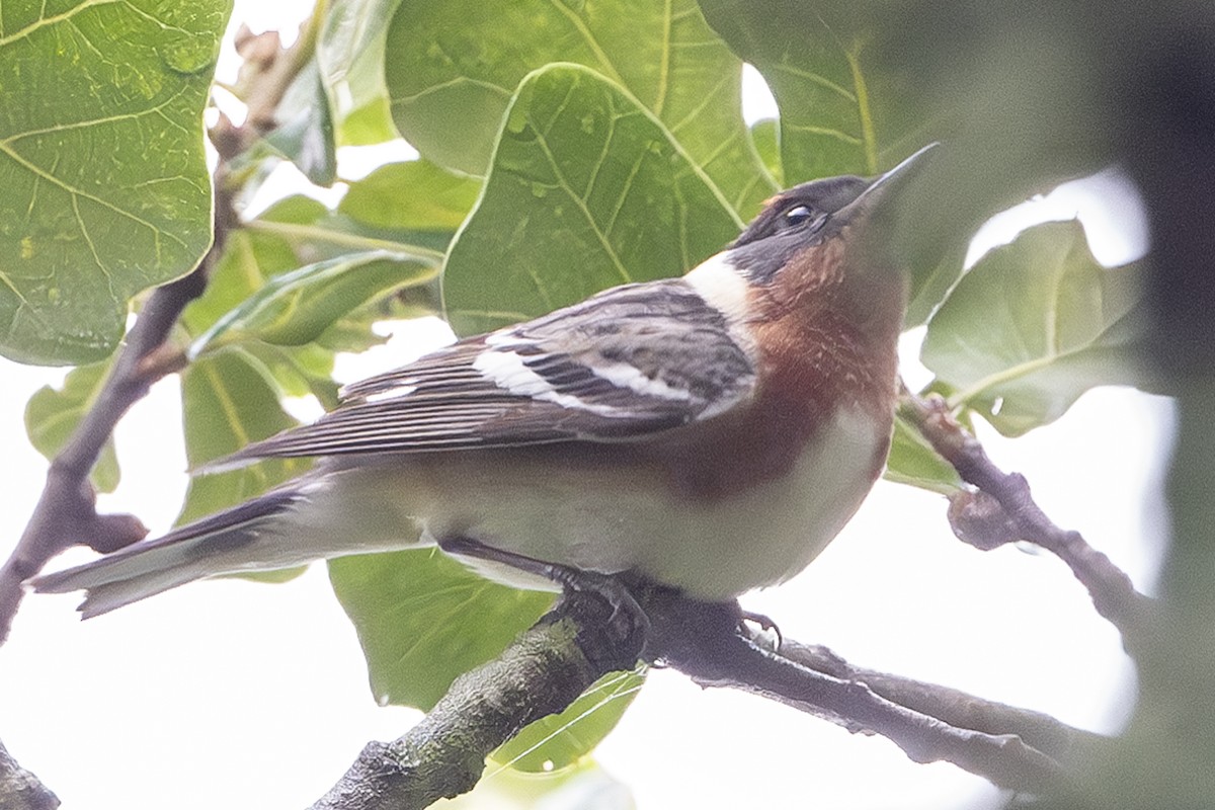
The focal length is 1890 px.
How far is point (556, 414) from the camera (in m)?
0.242
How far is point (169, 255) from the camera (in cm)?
23.1
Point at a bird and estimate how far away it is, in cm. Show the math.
Location: (602, 430)
Endpoints: (37, 588), (894, 333)
Apparent size = √((894 − 37)² + (588 − 333)²) = 894 px
True size ≈ 11.4 cm
Distance = focal length × true size ÷ apparent size = 1890 × 11.4 ÷ 894 = 24.1 cm
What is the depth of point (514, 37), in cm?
25.4
